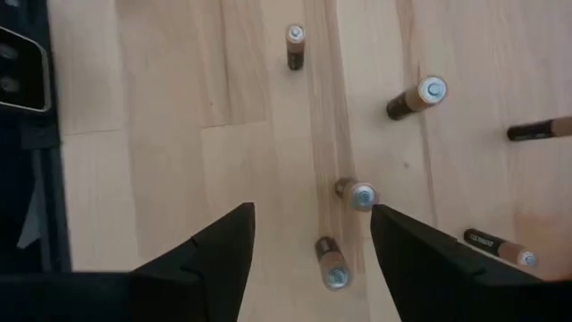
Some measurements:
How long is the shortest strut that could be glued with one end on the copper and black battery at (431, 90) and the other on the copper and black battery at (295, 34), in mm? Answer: 54
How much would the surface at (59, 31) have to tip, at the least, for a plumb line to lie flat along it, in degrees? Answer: 90
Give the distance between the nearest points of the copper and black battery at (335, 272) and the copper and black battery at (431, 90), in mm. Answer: 77
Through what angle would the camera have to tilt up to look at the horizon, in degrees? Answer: 88
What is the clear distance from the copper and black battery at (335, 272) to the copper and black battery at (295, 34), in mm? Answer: 100
